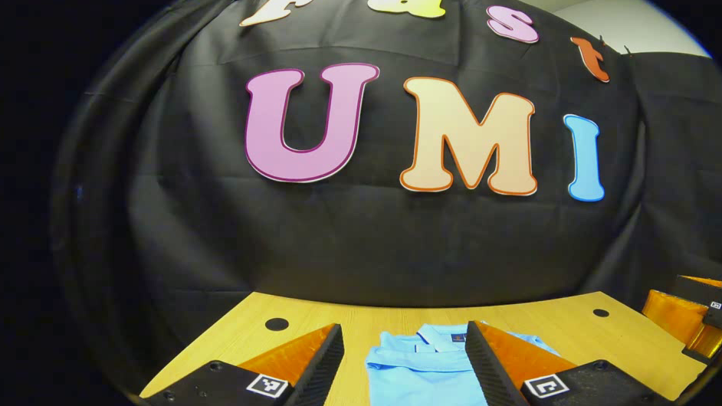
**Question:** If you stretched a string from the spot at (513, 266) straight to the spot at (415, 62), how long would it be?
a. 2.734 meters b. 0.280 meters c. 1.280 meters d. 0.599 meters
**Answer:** d.

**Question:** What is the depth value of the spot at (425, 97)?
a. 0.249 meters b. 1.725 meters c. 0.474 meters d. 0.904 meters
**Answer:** c.

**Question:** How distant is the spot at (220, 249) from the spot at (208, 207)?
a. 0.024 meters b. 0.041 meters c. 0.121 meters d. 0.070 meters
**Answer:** c.

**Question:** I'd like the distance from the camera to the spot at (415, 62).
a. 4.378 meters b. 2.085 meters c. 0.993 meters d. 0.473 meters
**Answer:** d.

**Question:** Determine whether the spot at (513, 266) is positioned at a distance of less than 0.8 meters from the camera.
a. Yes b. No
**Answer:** a.

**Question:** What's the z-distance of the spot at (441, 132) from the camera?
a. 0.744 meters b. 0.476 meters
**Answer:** b.

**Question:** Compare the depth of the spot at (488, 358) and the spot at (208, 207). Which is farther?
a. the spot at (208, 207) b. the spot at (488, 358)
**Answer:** a.

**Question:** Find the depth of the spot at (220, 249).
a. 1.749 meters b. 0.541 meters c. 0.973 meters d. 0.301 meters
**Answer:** b.

